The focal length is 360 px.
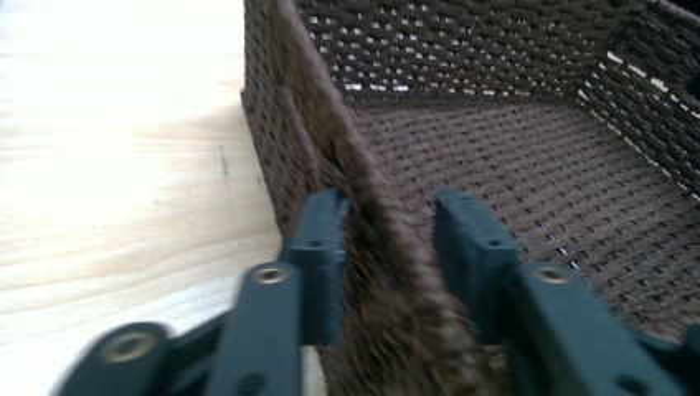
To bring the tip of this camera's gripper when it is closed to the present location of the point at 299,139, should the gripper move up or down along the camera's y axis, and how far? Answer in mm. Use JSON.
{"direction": "up", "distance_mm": 32}

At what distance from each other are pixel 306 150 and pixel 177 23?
0.309 metres

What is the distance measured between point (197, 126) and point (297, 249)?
229 millimetres

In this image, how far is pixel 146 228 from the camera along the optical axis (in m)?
0.204

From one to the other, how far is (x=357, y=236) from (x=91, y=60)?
0.316 meters

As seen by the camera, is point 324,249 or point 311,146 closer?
point 324,249

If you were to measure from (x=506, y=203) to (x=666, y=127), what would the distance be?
0.192 m

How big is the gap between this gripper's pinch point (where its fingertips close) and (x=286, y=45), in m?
0.094

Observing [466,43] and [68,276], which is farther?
[466,43]

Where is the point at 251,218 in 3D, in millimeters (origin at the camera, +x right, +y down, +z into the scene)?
(-61, 13, 223)

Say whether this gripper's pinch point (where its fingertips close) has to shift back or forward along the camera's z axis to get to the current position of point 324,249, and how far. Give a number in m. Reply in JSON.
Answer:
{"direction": "back", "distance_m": 0.041}

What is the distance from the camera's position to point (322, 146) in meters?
0.120

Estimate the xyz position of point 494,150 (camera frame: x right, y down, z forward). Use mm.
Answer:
(119, -39, 295)

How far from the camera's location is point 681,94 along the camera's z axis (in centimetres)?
31.0

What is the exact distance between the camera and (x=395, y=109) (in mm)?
299

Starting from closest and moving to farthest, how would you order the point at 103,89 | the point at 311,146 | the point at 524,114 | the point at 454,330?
the point at 454,330
the point at 311,146
the point at 103,89
the point at 524,114

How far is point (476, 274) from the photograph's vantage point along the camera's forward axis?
7.4cm

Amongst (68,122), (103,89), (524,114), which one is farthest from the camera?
(524,114)

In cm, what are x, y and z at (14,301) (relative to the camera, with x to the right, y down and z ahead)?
(-15.7, 4.8, 16.7)

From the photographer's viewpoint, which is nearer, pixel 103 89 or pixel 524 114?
pixel 103 89

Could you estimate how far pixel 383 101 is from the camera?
11.85 inches

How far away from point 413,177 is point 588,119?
0.764ft

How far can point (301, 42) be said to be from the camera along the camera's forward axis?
134 mm

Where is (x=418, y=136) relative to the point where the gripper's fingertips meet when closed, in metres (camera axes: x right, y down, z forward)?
(0.045, -0.057, 0.173)

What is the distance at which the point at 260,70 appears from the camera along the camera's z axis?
21.3cm

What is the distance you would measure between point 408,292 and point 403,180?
18.3 centimetres

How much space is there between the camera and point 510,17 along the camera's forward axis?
0.298 metres
